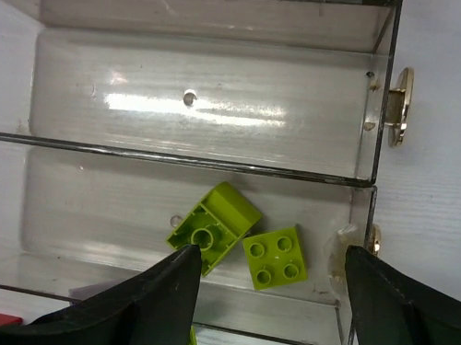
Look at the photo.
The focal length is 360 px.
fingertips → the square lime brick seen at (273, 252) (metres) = 0.06
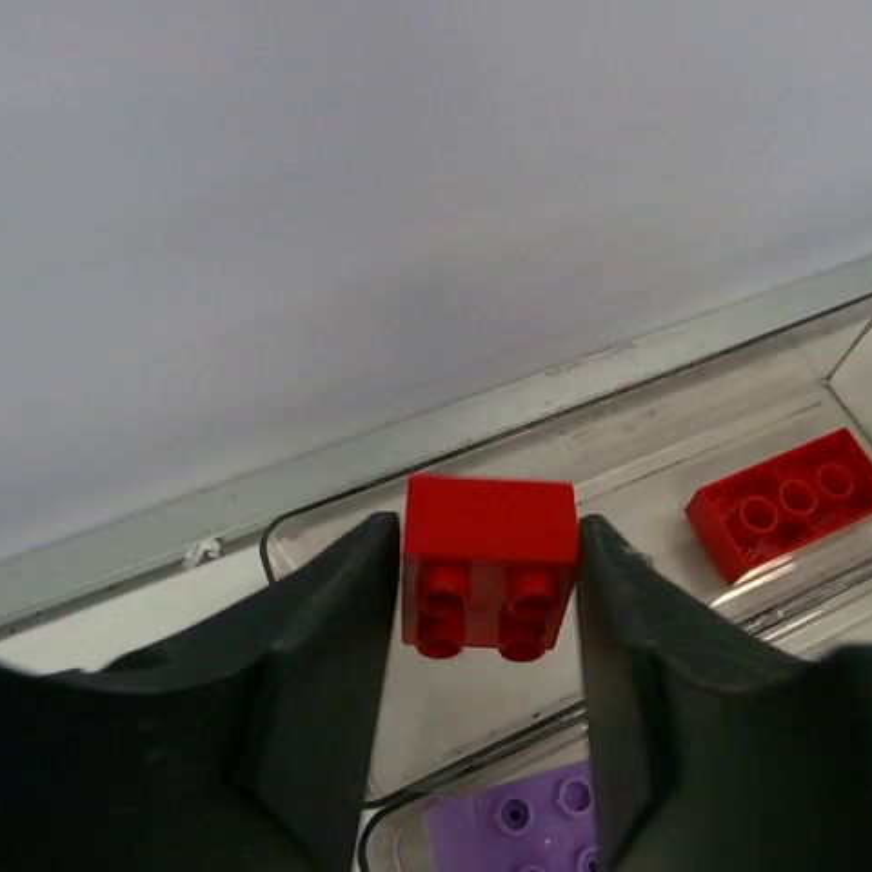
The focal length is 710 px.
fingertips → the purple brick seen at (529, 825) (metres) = 0.08
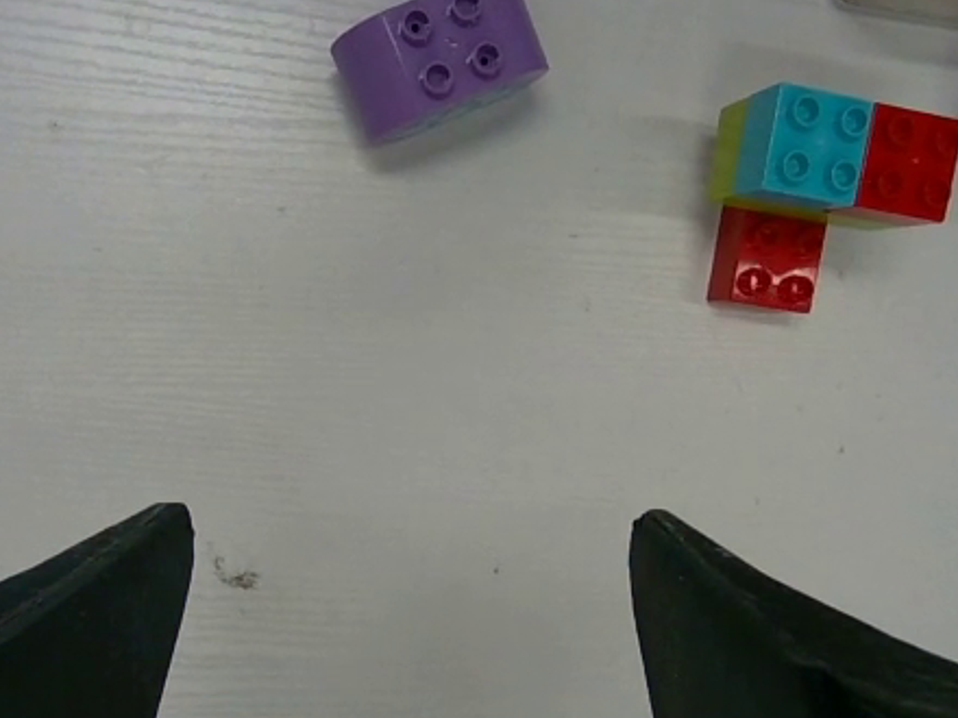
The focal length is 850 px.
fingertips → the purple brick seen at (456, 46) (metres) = 0.16
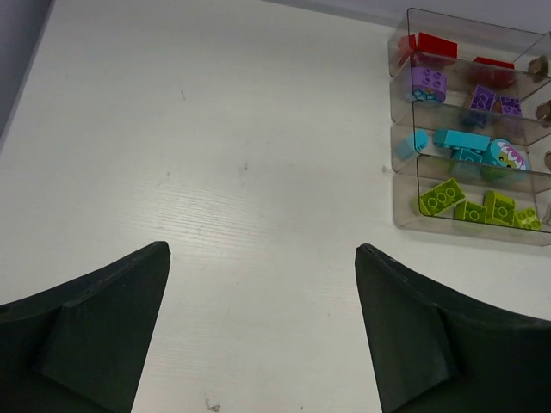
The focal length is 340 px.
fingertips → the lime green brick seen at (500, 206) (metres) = 0.44
